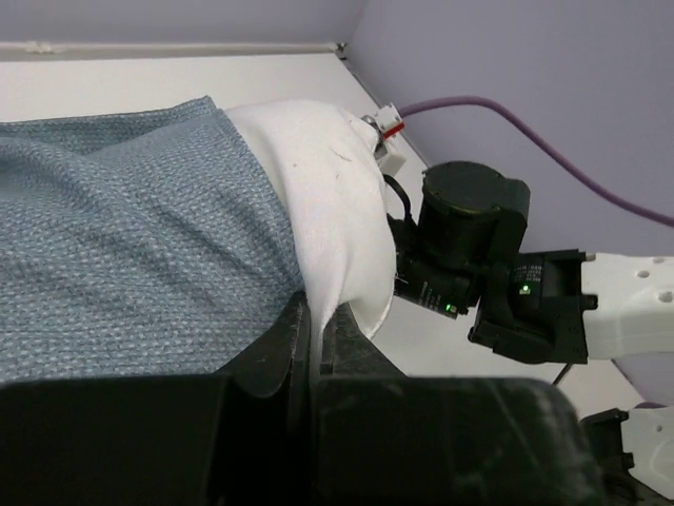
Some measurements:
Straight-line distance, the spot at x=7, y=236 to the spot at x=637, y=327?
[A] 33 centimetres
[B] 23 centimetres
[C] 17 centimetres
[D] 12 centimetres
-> [A] 33 centimetres
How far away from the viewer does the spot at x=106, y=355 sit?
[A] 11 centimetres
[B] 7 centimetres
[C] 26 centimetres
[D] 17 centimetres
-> [A] 11 centimetres
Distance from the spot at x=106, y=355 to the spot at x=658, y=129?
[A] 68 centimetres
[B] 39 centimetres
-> [A] 68 centimetres
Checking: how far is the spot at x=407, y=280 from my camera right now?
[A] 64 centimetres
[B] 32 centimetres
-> [B] 32 centimetres
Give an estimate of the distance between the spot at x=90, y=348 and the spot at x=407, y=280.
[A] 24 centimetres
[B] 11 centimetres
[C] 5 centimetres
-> [A] 24 centimetres
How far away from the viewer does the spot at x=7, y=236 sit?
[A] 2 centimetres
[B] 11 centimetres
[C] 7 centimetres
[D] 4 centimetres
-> [B] 11 centimetres
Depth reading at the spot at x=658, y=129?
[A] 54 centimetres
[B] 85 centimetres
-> [A] 54 centimetres
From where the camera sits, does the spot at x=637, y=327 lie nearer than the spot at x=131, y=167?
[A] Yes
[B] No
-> [B] No
